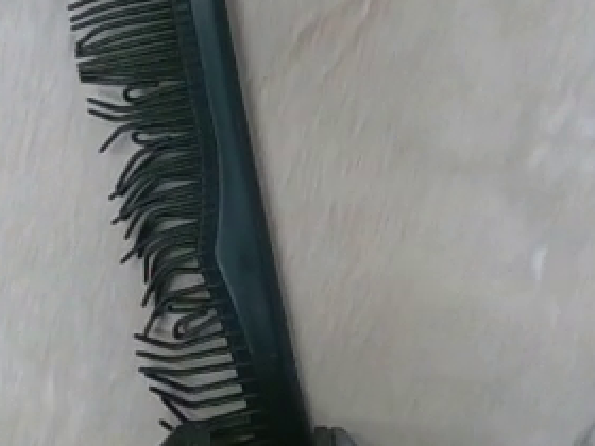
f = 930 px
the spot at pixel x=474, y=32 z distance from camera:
6 inches
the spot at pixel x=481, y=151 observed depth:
6 inches
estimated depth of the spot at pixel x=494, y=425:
6 inches
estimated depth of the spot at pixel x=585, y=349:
6 inches
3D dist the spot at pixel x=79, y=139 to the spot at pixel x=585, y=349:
3 inches
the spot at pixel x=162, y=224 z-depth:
6 inches
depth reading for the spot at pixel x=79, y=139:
6 inches
